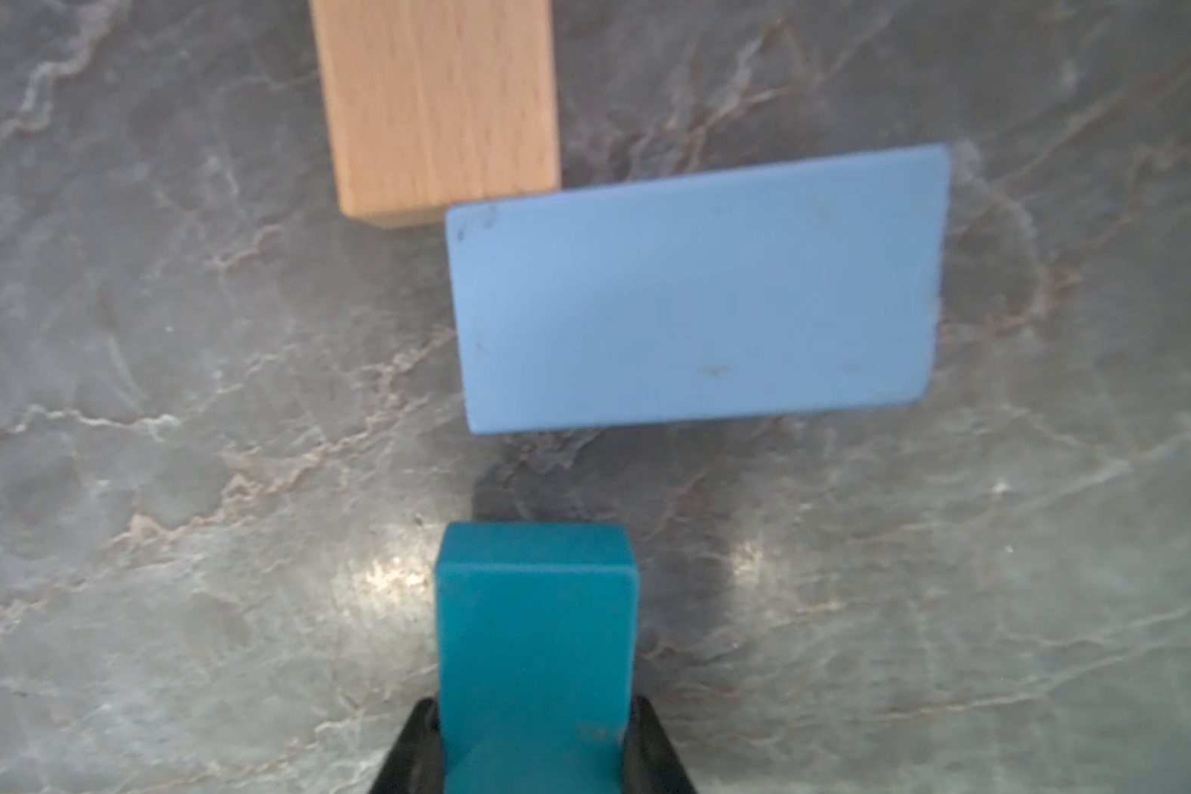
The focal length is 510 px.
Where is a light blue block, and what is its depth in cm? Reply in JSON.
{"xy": [741, 292], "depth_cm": 6.5}
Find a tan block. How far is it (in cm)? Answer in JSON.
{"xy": [437, 70], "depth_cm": 6.3}
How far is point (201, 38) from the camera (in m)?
0.08
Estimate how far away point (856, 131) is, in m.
0.07
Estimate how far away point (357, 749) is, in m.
0.11
